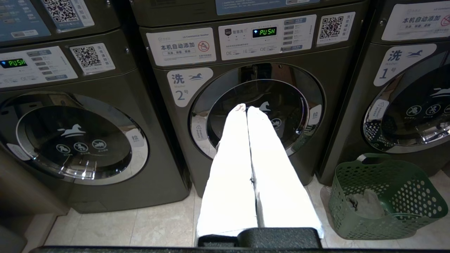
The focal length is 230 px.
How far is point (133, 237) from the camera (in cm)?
125.5
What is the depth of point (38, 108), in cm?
81.1
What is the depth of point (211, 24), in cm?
64.7
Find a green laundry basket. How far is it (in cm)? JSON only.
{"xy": [386, 196], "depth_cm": 123.7}
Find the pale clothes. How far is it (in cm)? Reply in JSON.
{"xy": [365, 205], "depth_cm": 114.5}
